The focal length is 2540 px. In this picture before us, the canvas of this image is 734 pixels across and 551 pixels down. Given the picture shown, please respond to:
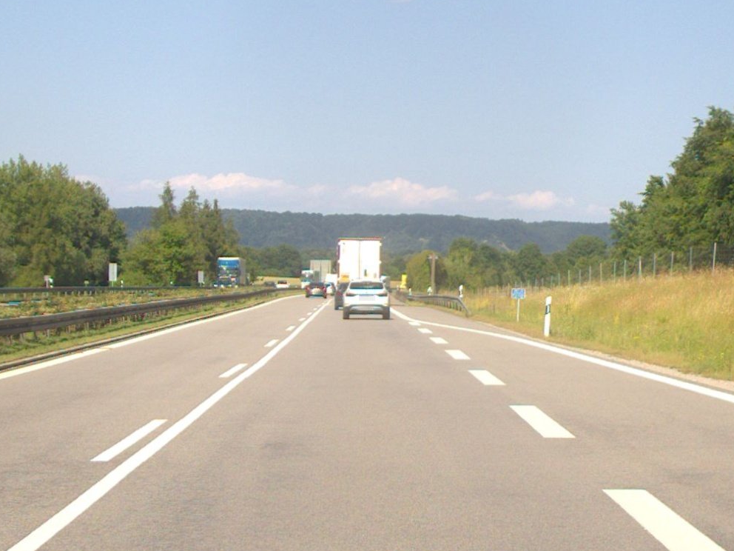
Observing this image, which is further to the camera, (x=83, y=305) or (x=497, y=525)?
(x=83, y=305)

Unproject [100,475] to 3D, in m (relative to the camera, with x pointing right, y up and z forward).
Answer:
(-2.01, -1.50, 19.15)

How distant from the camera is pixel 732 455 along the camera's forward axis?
2170cm

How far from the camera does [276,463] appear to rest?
2022 cm

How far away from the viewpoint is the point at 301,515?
16037 mm

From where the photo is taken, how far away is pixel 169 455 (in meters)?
21.0

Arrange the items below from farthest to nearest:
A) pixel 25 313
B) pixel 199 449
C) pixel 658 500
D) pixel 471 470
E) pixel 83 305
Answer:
pixel 83 305
pixel 25 313
pixel 199 449
pixel 471 470
pixel 658 500

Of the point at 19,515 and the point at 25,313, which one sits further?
the point at 25,313

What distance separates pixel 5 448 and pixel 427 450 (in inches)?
146

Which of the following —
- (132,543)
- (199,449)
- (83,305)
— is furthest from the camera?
(83,305)

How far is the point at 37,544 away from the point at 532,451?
8346mm

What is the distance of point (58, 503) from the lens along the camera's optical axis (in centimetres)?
1675

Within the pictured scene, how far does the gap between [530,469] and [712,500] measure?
2819 millimetres

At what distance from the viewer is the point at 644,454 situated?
21561 millimetres

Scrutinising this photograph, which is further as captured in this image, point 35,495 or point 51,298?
point 51,298

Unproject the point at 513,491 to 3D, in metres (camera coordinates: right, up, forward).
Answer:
(1.03, -1.52, 17.90)

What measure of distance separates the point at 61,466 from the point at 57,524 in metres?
4.49

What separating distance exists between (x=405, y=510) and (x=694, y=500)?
218 centimetres

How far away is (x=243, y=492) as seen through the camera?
17.7 meters

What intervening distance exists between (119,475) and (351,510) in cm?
327

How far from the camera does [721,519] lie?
15.8 meters

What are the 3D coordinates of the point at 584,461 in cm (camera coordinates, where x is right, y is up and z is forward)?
(179, -151, 2083)

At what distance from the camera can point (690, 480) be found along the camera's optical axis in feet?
62.1
